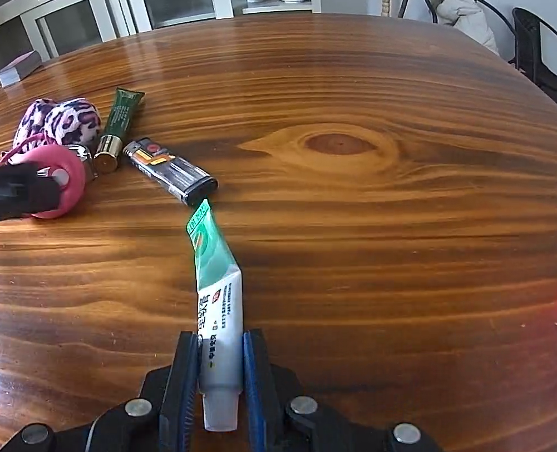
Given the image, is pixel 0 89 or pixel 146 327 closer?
pixel 146 327

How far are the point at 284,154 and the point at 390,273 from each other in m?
0.10

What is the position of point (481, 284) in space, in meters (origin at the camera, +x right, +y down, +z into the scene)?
(0.102, 0.026, 0.147)

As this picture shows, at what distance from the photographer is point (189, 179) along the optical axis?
190 mm

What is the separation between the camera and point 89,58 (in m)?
0.46

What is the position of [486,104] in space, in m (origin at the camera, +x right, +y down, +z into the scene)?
(0.211, -0.122, 0.282)

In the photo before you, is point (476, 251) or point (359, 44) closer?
point (476, 251)

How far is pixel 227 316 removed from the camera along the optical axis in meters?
0.12

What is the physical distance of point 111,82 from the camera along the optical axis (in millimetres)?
354

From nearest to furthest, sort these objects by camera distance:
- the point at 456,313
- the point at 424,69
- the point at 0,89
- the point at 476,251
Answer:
the point at 456,313 → the point at 476,251 → the point at 424,69 → the point at 0,89

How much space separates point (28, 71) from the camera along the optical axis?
490mm

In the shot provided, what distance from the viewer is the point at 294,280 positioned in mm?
152

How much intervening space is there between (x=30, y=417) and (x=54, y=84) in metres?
0.47

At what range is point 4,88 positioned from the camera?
469 millimetres

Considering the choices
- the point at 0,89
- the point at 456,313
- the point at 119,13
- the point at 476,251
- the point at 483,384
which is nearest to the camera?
the point at 483,384

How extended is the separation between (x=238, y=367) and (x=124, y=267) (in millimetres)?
90

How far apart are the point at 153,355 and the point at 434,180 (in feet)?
0.60

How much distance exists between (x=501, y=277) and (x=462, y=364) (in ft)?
0.19

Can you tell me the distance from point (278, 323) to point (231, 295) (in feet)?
0.09

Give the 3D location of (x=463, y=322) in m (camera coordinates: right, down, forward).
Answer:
(0.085, 0.040, 0.134)

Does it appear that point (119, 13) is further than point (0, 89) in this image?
Yes

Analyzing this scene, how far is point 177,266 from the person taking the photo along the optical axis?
0.16 metres

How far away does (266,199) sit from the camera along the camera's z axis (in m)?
0.19
